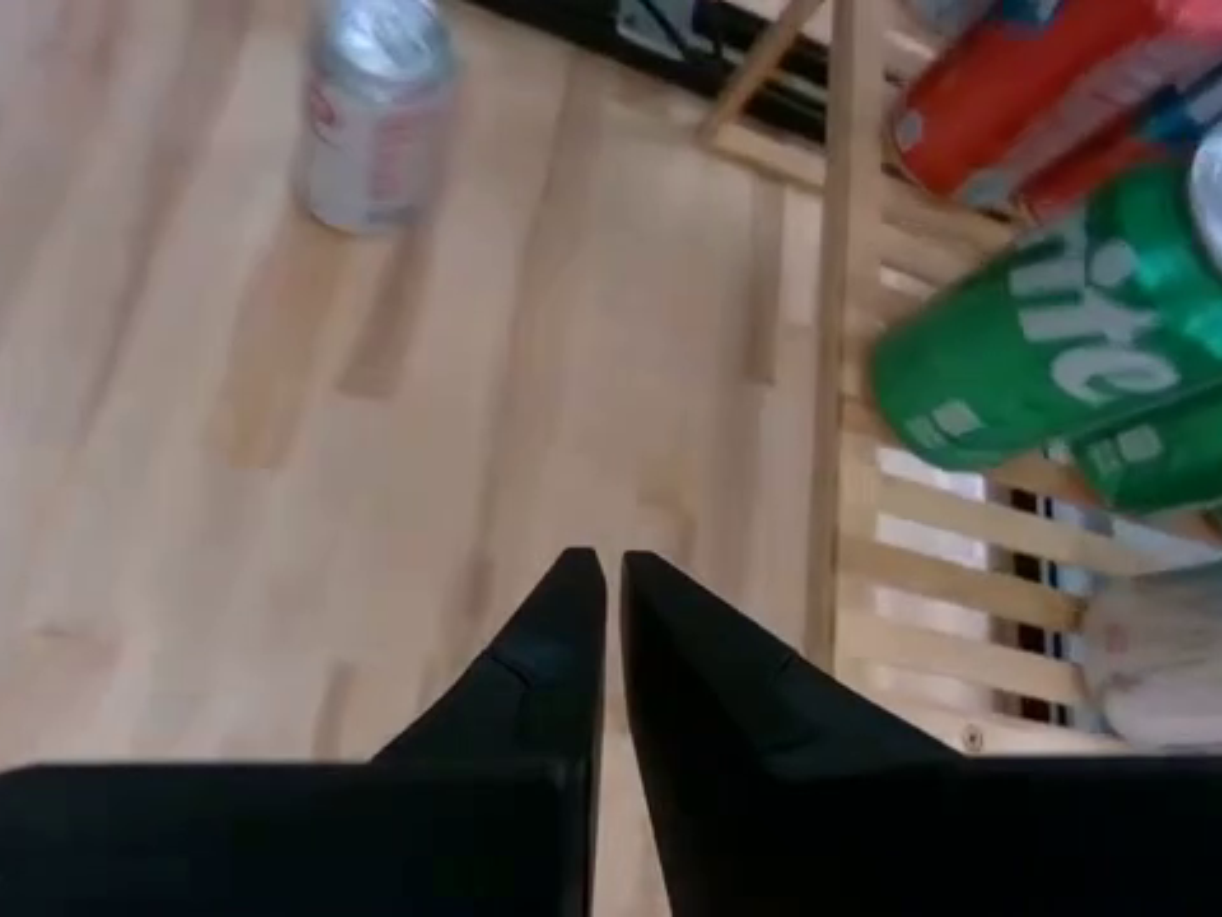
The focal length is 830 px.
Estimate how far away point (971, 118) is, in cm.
31.4
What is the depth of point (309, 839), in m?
0.035
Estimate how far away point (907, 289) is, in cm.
34.0
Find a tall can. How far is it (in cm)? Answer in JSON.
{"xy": [383, 59], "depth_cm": 34.4}
